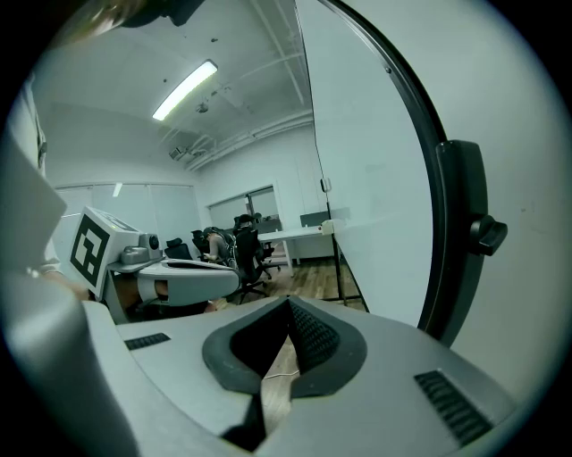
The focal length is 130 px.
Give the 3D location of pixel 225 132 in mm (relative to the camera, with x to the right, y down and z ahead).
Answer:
(-1572, -2442, 2827)

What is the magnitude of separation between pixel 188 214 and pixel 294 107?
3.596 m

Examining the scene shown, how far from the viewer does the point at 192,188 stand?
3.121 meters

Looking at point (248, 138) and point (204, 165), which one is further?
point (204, 165)

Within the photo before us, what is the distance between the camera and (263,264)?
267.7 cm

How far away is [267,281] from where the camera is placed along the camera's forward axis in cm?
228.7

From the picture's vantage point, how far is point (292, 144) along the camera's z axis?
101.31 inches

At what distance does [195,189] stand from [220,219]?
1082 millimetres

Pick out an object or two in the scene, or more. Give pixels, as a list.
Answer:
- frame post (456, 240)

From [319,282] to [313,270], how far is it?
0.462m

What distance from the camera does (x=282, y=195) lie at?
2783mm

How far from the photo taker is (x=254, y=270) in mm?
1692

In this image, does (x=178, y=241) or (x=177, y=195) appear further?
(x=177, y=195)

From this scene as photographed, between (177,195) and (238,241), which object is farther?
(177,195)

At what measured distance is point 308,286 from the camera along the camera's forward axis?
187.8 centimetres

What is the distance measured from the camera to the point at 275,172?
108.67 inches

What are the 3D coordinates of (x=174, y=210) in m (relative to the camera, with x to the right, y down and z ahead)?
(-2.669, -0.437, 2.637)

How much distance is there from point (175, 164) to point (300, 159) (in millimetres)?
3147
